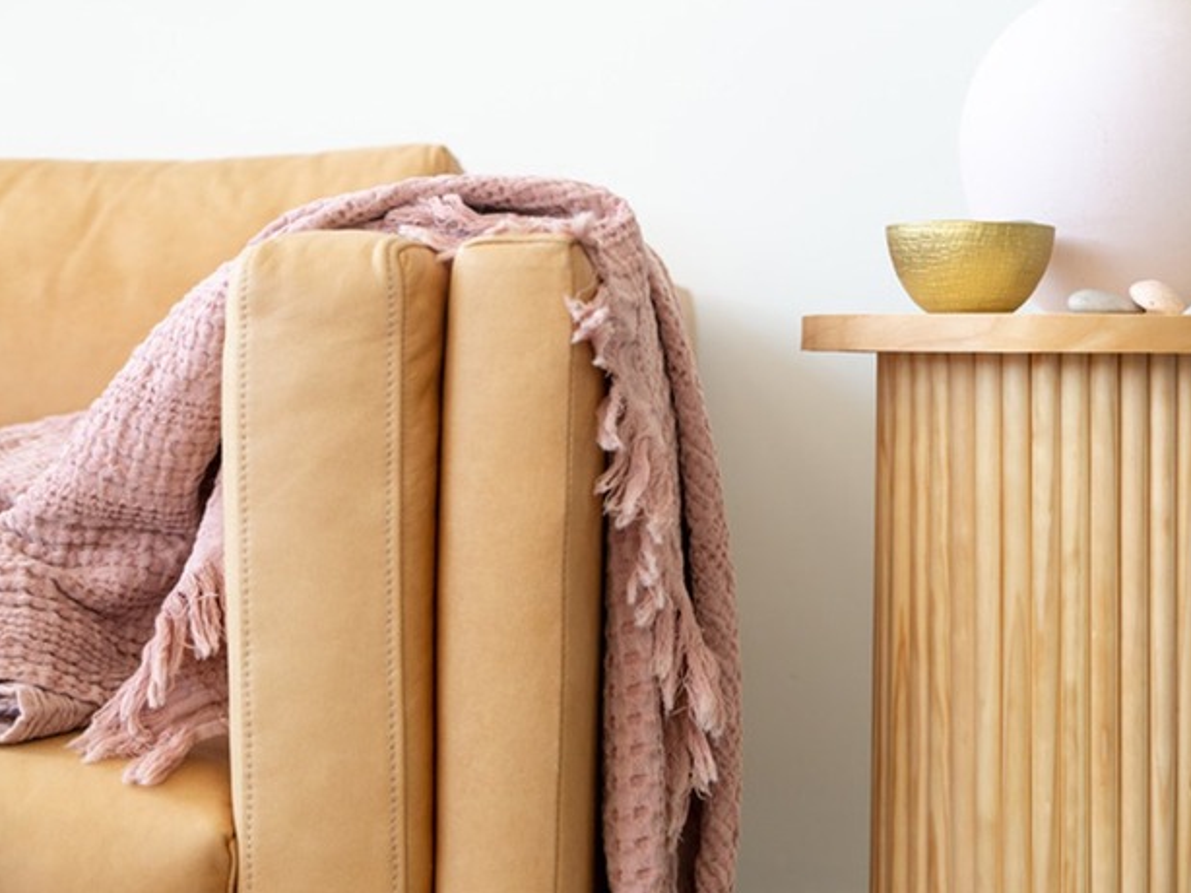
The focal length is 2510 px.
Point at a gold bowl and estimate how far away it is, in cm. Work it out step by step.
Position in the image: (968, 263)
Opposite edges: (891, 263), (1048, 263)
Apparent size = 1048 - 891 = 157 px
Real size: about 11.8 cm
Depth = focal length * real size / apparent size = 2510 * 11.8 / 157 = 188.6 cm
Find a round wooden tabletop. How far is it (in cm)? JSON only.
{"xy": [1077, 334], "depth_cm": 178.2}
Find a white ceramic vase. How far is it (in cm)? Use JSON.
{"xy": [1120, 134], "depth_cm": 188.3}
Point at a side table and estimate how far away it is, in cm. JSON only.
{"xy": [1071, 612], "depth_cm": 183.1}
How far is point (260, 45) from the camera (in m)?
2.517
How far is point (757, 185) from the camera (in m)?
2.492
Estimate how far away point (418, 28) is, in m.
2.506
